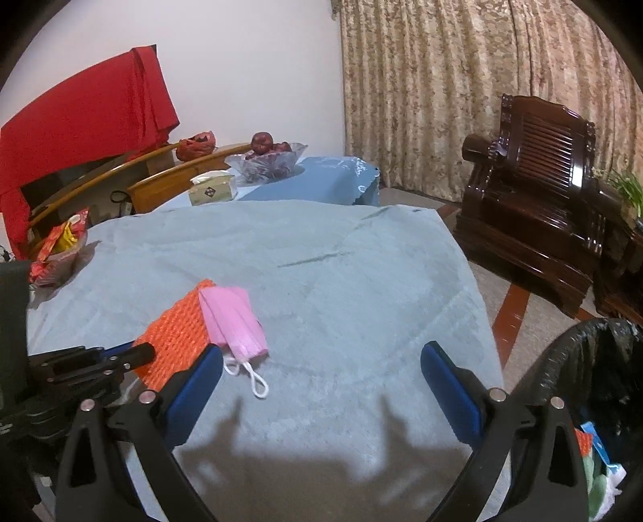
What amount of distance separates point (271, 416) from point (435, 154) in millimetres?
2158

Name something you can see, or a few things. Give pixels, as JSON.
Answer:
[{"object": "trash bin", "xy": [570, 361]}, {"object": "red cloth", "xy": [80, 120]}, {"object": "snack basket", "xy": [60, 249]}, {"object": "dark wooden armchair", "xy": [539, 192]}, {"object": "net", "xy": [176, 333]}]

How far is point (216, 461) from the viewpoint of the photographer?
0.397ft

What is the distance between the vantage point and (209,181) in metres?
0.55

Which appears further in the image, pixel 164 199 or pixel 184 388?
pixel 164 199

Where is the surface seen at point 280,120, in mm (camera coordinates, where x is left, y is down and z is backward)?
(340, -1269, -1737)

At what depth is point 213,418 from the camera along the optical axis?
0.493 ft

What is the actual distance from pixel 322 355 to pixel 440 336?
9.8 cm

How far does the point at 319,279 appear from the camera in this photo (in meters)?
0.27

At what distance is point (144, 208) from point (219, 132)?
82.2cm

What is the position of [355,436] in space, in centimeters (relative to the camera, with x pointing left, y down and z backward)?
(-2.2, 10.6, -13.5)

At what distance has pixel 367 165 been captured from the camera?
90.3 centimetres

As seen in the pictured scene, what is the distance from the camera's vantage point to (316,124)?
1.99 m

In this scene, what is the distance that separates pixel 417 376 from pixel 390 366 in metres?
0.02

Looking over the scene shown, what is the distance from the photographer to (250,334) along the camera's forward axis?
18.3 centimetres

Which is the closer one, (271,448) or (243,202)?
(271,448)

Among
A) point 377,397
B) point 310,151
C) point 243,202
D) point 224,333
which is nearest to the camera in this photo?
point 377,397

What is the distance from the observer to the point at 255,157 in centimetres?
66.6
